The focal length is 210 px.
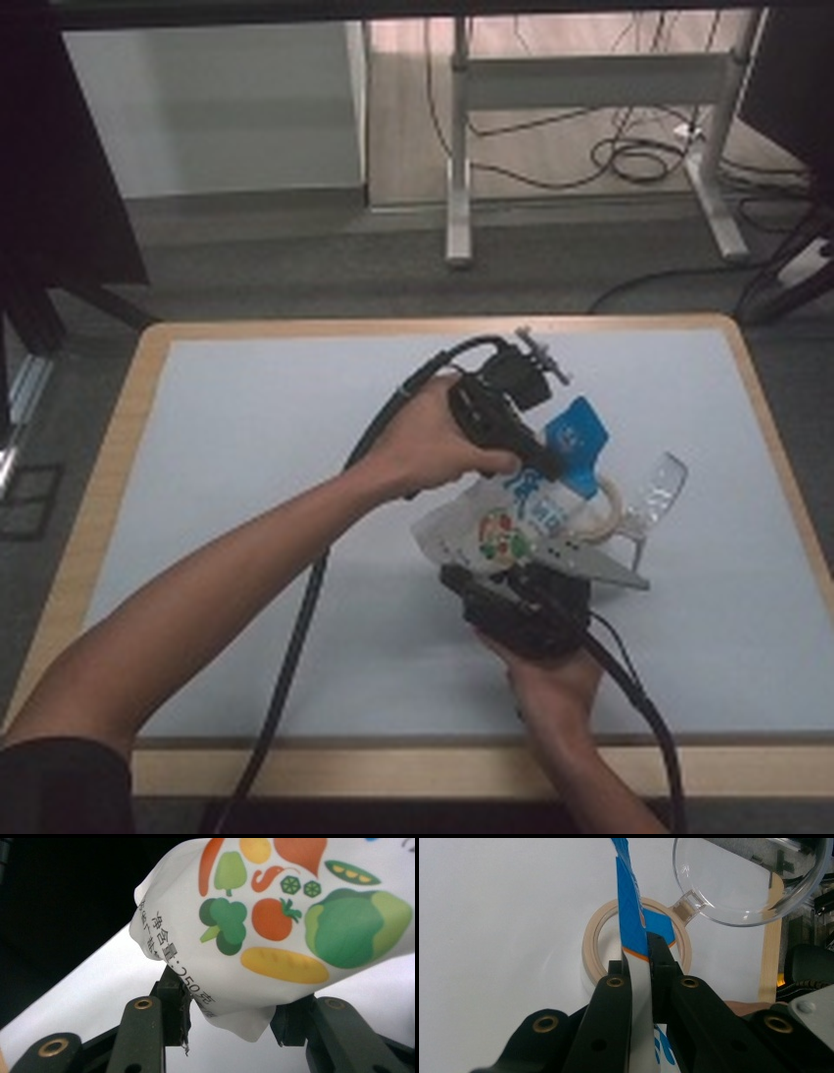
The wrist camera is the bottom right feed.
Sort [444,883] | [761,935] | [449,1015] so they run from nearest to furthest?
[449,1015] < [444,883] < [761,935]

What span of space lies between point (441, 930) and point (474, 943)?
3.3 cm

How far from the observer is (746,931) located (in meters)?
0.295

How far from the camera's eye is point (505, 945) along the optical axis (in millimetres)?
220

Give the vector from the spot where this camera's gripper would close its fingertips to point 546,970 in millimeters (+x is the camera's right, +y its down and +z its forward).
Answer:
(-88, 20, 115)

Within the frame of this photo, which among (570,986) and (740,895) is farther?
(740,895)

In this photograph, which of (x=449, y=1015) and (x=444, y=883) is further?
(x=444, y=883)

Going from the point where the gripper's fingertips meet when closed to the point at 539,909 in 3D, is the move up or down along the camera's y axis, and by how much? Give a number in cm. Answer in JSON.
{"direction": "up", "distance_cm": 4.8}

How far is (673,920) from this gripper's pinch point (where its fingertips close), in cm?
6.6

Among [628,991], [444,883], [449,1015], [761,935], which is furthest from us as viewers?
[761,935]

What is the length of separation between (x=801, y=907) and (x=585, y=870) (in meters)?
1.433

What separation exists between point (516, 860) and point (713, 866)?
0.880 ft

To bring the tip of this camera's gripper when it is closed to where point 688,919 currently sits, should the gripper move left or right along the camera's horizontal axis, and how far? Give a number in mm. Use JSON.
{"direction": "right", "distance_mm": 43}

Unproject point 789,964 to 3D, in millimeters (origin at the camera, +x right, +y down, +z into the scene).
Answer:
(281, 16, 364)

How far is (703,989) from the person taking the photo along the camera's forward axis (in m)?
0.074

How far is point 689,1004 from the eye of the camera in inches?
2.64

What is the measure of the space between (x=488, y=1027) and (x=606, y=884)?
0.654 ft

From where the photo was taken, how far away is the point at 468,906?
0.222m

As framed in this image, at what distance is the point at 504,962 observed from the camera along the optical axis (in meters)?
0.216

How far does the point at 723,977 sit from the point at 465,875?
0.322 meters

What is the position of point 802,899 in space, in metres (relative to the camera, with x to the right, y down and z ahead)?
(0.088, -0.028, 0.105)

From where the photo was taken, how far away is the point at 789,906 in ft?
0.368

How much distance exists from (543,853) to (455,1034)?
0.214 metres

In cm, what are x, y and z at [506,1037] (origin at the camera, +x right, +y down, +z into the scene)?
(-11.3, 7.7, 19.9)

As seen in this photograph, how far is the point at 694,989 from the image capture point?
0.074 metres

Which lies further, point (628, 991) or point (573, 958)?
point (573, 958)

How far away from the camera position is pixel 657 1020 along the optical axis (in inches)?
3.38
